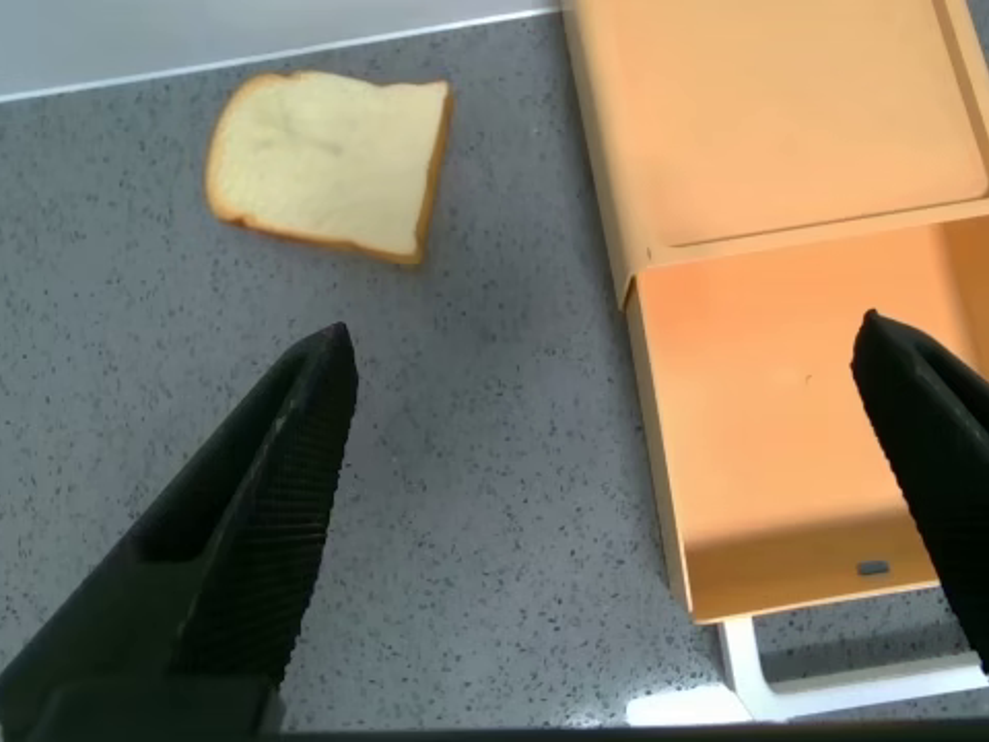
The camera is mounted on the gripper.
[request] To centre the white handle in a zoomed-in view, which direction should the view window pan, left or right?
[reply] right
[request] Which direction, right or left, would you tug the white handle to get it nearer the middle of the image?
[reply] left
